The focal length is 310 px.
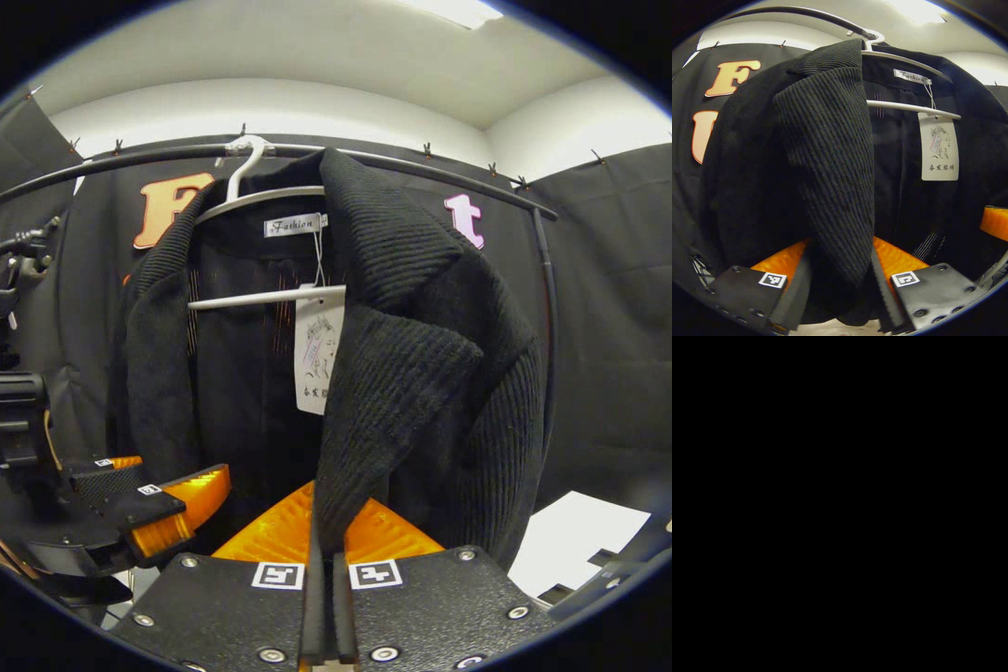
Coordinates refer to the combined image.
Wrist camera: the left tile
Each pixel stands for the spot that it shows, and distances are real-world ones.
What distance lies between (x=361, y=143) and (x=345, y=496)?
4.899 feet

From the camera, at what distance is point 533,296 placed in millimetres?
1253

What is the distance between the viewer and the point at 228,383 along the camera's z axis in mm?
234

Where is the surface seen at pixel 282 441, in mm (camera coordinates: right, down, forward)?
(-44, 100, 233)

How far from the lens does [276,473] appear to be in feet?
0.758

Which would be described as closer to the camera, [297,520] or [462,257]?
[297,520]

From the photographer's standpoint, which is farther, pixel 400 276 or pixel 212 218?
pixel 212 218

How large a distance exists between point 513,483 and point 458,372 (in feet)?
0.269

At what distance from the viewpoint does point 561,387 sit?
3.378 ft

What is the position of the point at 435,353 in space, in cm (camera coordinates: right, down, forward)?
(3.9, 0.7, 11.2)

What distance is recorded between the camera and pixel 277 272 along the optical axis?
0.777 feet

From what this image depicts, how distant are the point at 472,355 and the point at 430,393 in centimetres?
2.3

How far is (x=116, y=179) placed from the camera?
76.6cm

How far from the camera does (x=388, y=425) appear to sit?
10.9cm

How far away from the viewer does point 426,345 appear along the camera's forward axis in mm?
113

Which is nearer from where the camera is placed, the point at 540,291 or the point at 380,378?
the point at 380,378

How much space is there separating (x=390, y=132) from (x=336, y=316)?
2.121 m
